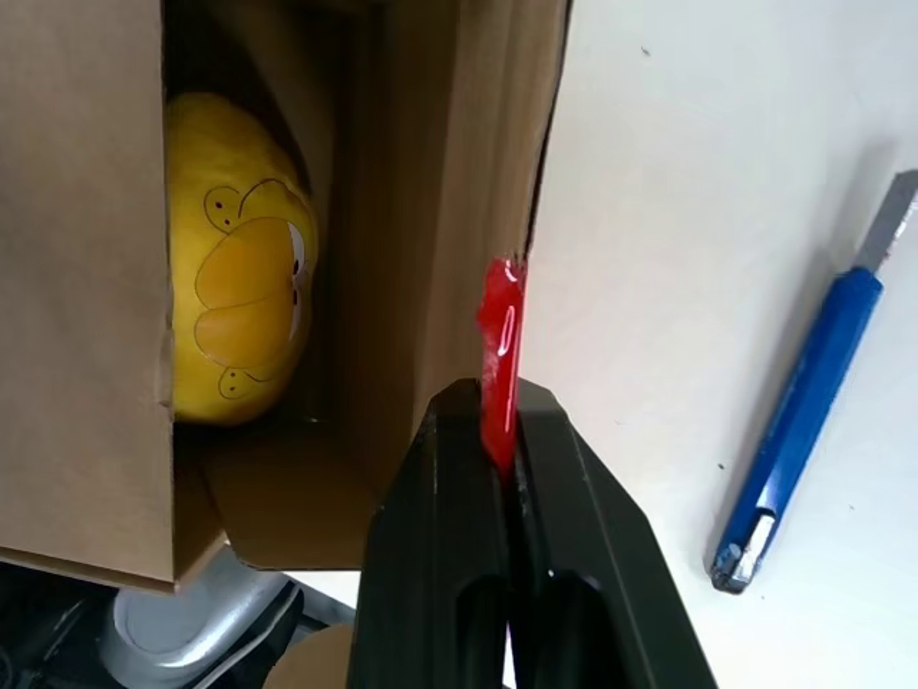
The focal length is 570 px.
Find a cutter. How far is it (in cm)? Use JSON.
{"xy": [808, 416], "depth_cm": 19.1}
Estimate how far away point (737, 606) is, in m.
0.219
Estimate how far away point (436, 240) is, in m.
0.120
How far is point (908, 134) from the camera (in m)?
0.176
